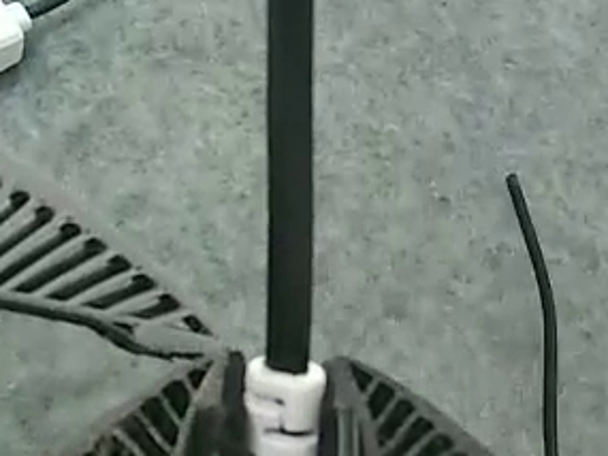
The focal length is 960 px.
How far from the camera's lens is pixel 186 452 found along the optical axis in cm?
10.7

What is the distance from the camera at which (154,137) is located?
0.370 meters

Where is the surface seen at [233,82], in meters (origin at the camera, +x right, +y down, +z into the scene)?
(-0.029, -0.059, 0.389)

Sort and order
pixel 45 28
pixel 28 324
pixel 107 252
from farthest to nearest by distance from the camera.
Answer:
pixel 45 28
pixel 28 324
pixel 107 252

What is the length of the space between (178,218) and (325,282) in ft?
0.197

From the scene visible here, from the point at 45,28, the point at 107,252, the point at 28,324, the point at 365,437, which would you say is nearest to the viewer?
the point at 365,437

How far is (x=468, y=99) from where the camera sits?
0.419 metres

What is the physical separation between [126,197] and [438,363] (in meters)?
0.132

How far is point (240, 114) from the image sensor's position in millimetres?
384

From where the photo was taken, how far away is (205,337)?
14.0cm

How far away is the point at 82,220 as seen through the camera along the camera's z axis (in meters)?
0.130

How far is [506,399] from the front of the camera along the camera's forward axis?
1.203ft

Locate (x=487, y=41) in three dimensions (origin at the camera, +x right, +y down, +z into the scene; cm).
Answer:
(8.4, -8.6, 43.6)

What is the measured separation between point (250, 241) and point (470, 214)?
0.312 feet

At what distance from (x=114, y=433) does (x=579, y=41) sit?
0.395 m

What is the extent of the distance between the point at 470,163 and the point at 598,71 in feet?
0.305

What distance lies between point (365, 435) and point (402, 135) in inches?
11.87

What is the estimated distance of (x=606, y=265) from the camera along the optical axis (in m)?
0.404

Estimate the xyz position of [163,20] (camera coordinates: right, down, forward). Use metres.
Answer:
(-0.057, -0.085, 0.391)

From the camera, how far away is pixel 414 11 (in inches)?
16.94

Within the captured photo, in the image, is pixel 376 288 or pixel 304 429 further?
pixel 376 288

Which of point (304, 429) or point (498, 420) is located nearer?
point (304, 429)

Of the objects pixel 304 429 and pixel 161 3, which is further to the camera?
pixel 161 3
